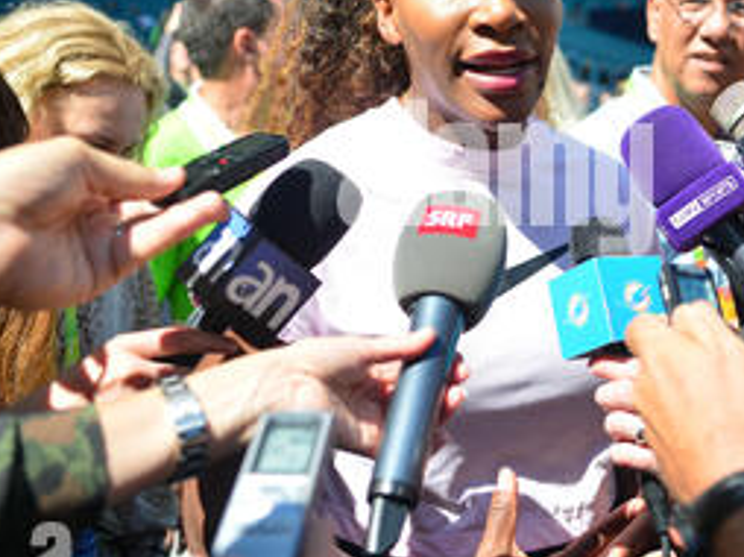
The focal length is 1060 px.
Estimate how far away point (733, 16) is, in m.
1.553
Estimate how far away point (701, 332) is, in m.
0.669
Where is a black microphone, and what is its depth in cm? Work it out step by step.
Pixel: (449, 309)
Edge pixels: (379, 552), (467, 192)
Size in the image = √((467 - 379)² + (552 - 192)²) = 371 px
True size ≈ 24.2 cm
Depth = focal length × true size / size in the image = 1060 × 24.2 / 371 = 69.1 cm
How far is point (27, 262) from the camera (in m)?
0.624
